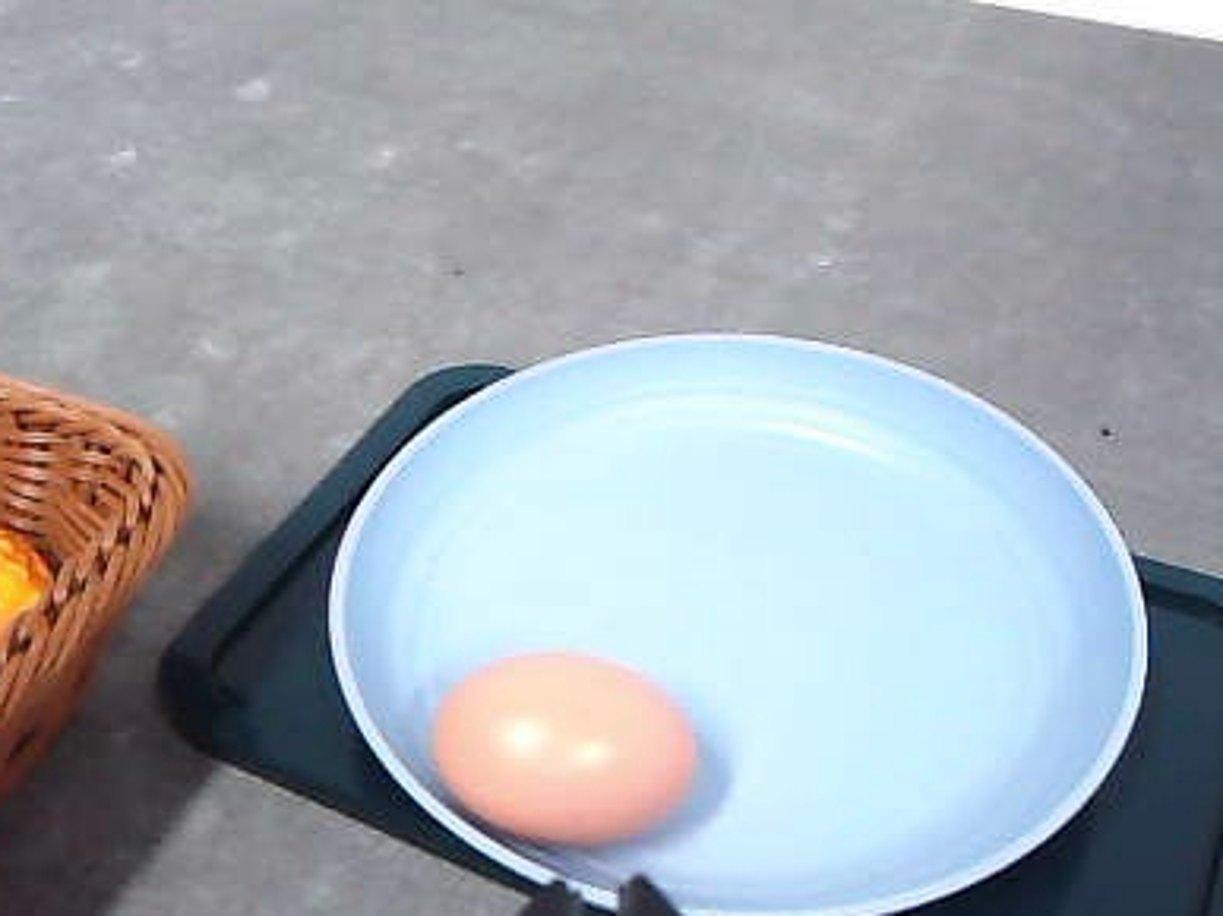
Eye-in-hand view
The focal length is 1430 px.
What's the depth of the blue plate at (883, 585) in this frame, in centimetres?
Somewhere near 38.0 cm.
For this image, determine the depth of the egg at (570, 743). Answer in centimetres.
About 30.3 cm.
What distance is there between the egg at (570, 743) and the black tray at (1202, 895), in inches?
It comes to 5.8 in.
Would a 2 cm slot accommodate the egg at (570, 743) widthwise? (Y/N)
N
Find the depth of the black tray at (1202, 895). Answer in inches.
I'd estimate 12.7 in.
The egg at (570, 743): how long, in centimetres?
close to 5.8 cm
